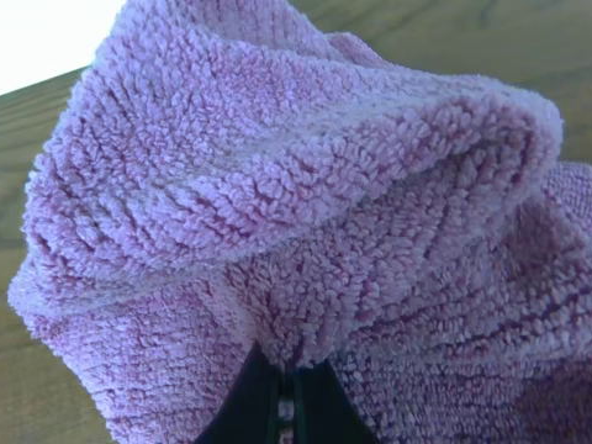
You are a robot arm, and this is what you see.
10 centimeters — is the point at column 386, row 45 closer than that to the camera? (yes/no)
No

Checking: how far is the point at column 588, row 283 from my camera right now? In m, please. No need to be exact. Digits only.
0.09

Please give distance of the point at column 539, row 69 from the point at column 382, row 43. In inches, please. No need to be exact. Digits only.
3

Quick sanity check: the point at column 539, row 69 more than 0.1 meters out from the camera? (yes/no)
Yes

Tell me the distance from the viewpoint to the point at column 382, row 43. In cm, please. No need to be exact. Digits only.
21

